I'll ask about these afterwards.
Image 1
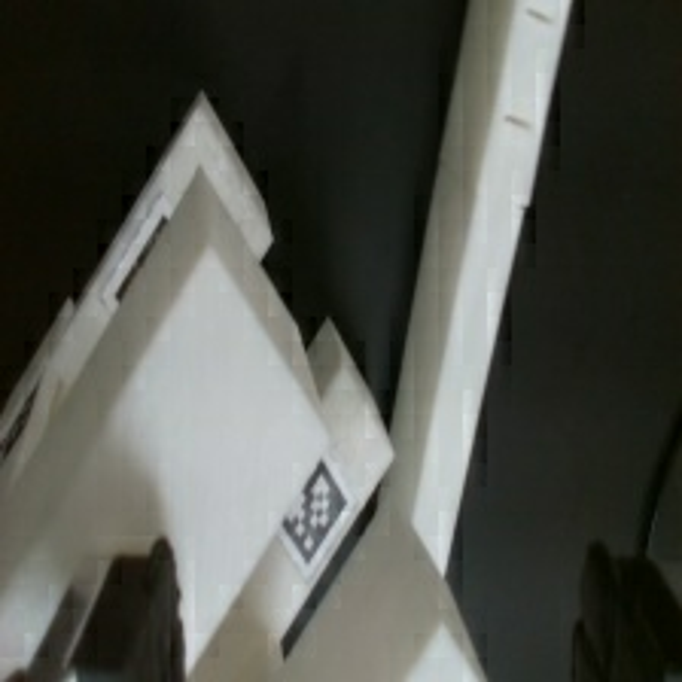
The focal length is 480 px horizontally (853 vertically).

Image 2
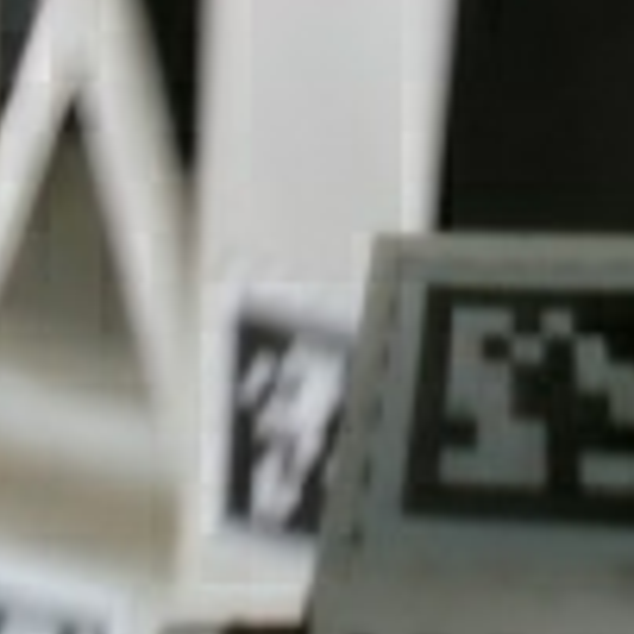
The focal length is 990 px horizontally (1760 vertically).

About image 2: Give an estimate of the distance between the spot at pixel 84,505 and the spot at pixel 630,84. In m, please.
~0.137m.

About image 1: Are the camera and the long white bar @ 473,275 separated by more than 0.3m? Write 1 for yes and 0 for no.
0

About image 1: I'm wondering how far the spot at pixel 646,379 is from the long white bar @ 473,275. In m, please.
~0.144m.

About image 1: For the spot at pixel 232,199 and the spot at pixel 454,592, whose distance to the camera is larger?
The spot at pixel 454,592.

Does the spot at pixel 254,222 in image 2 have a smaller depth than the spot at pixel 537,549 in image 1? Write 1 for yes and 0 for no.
1

